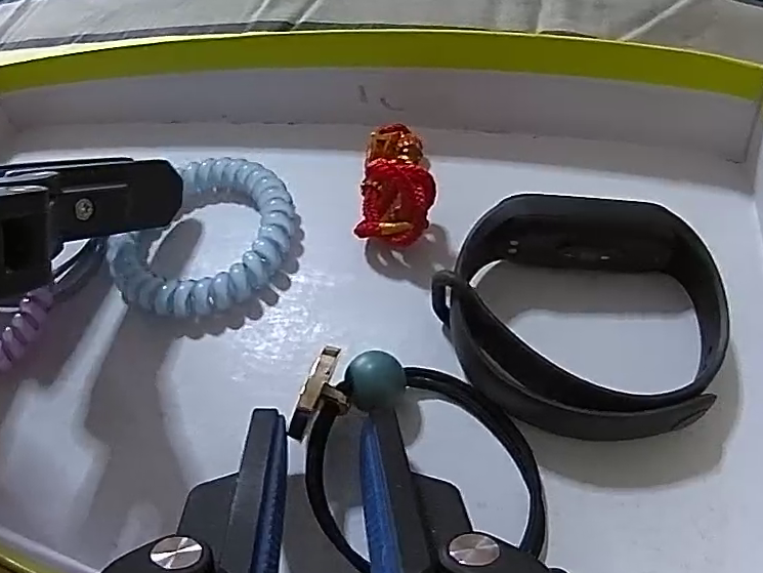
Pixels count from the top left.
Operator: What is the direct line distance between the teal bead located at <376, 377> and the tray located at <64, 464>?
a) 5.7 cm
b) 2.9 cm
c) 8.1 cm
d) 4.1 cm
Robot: c
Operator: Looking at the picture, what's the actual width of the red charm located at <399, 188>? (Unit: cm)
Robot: 1.8 cm
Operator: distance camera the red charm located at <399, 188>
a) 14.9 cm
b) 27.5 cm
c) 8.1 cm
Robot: a
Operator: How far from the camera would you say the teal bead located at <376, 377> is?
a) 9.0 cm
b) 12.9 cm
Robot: b
